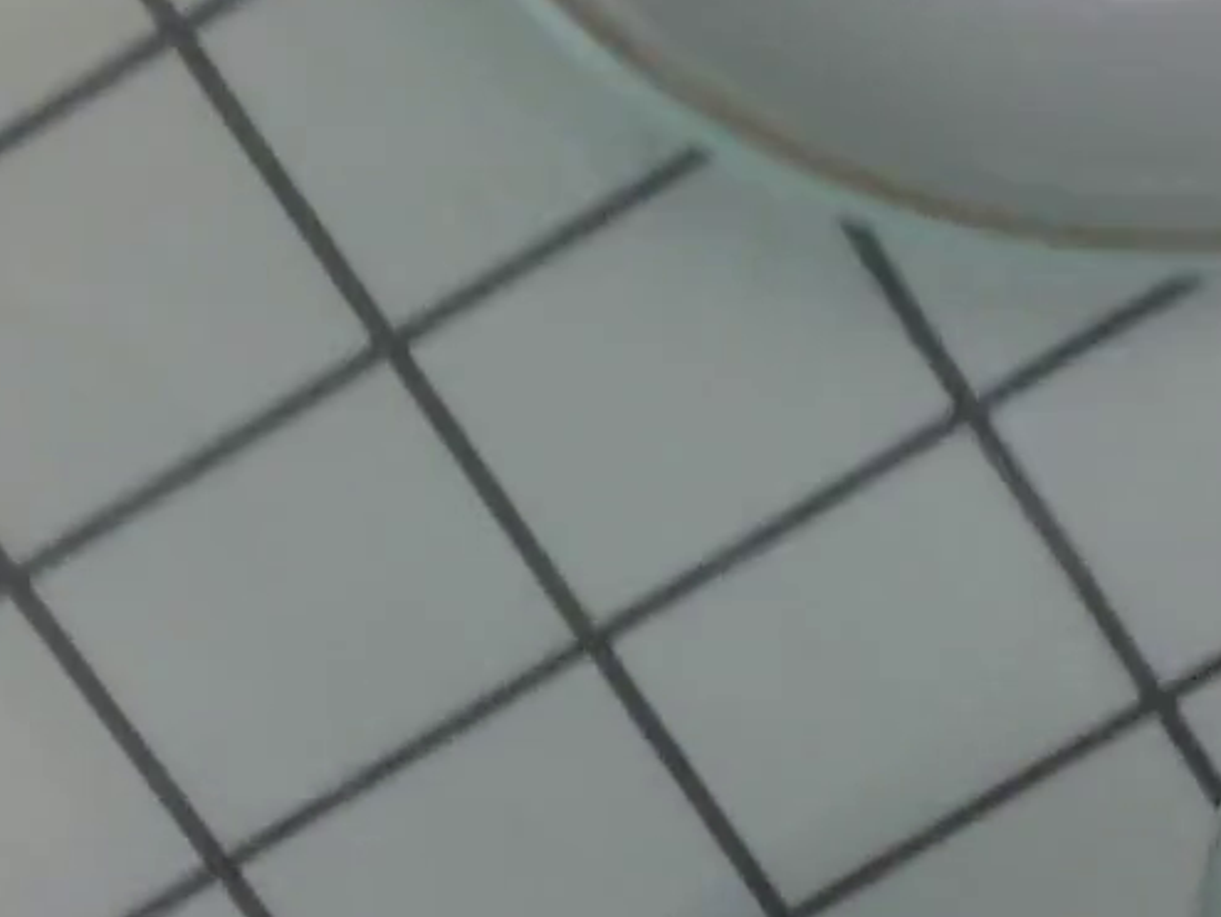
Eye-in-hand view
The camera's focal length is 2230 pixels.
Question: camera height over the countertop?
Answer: 0.229 meters

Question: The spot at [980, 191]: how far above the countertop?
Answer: 0.019 meters

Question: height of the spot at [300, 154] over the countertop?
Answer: 0.000 meters

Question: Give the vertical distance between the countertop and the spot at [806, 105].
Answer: 0.018 meters

